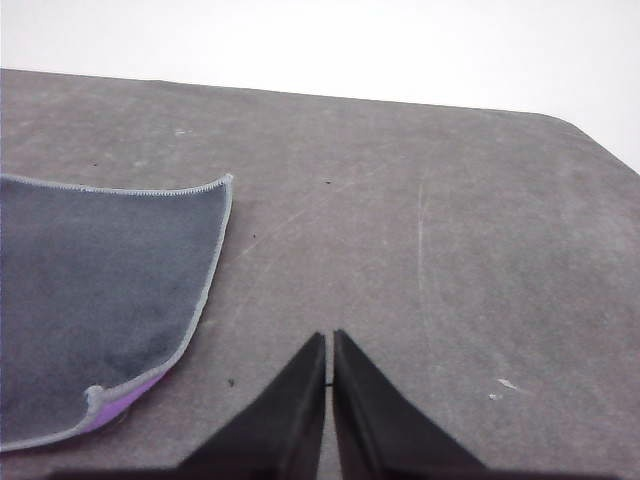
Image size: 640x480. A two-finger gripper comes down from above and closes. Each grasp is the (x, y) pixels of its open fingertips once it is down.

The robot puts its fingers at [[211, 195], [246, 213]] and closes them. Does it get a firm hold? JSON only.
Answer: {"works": false, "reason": "slips"}

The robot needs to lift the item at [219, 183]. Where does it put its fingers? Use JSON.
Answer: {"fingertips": [[210, 205], [245, 202]]}

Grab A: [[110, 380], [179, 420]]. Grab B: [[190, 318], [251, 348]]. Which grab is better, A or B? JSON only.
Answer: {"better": "A", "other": "misses"}

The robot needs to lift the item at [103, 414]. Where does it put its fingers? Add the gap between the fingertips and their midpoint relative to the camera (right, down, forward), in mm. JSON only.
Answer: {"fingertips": [[126, 378], [169, 414]], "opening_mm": 34, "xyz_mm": [-89, 78, 224]}

